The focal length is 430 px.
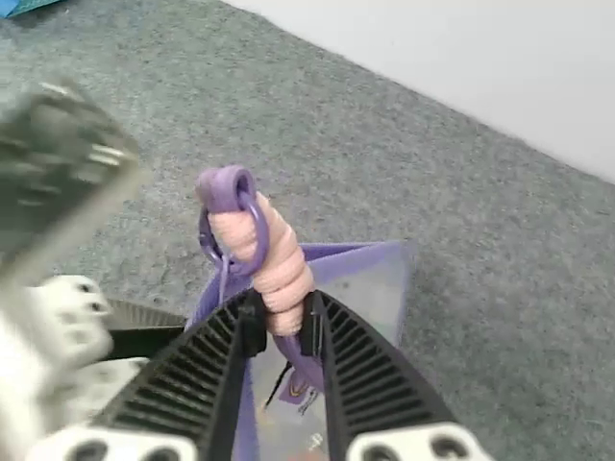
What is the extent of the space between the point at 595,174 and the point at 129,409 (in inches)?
19.36

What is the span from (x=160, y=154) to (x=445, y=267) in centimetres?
29.0

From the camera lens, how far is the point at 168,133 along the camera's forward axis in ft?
1.43

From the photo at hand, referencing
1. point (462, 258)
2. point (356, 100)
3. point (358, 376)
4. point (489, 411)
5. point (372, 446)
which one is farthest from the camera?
point (356, 100)

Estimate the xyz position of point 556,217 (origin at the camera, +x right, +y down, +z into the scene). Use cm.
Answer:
(23.5, -1.3, 42.4)

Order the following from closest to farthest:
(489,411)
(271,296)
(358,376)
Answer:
(358,376) → (271,296) → (489,411)

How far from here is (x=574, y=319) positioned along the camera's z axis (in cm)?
37.3

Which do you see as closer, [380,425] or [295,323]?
[380,425]

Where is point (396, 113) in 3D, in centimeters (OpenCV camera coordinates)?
(8.8, -12.9, 47.5)

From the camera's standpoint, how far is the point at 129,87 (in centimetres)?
46.1

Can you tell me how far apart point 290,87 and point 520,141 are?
9.95 inches

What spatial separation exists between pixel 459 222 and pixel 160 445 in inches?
14.90

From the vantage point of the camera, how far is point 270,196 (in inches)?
16.11

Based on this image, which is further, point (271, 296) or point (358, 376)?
point (271, 296)

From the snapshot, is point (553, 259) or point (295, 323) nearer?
point (295, 323)

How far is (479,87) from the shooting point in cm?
43.5

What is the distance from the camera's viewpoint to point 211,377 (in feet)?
0.31

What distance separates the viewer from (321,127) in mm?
456

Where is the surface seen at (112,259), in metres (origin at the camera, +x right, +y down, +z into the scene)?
(-0.171, 0.024, 0.366)

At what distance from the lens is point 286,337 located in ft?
0.45

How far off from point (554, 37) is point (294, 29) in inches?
10.42

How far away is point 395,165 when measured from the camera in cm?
44.0

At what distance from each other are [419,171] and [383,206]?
0.06m
